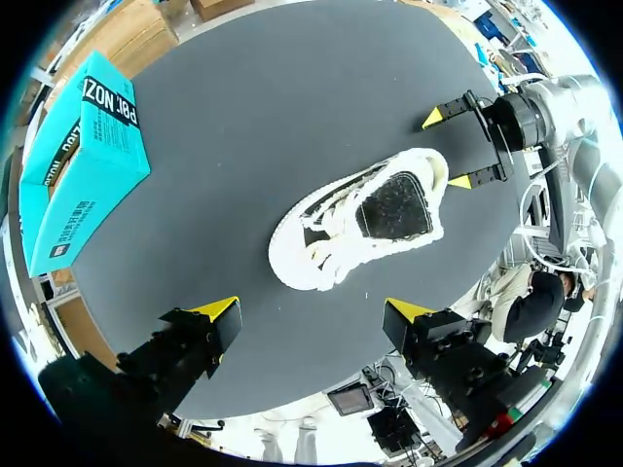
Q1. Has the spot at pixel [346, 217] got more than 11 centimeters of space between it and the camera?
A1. Yes.

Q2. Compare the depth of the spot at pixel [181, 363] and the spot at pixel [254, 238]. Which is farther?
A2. spot at pixel [254, 238]

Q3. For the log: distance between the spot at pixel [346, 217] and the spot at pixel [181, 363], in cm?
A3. 16.1

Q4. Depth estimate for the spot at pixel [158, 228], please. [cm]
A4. 23.5

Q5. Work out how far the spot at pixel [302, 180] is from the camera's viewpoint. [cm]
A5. 25.7

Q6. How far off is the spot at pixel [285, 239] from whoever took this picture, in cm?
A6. 22.4

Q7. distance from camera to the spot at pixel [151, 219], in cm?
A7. 23.3

